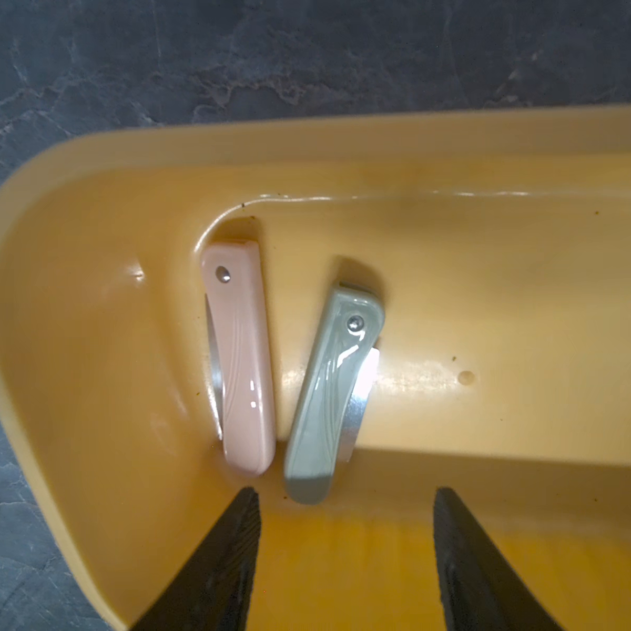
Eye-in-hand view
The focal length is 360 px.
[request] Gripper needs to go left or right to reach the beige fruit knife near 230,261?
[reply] To line up with the beige fruit knife near 230,261, the gripper must shift left.
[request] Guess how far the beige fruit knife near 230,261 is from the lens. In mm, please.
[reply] The beige fruit knife near 230,261 sits 128 millimeters from the camera.
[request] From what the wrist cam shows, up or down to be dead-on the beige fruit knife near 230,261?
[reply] Pointing the TCP at the beige fruit knife near 230,261 means moving it in the image up.
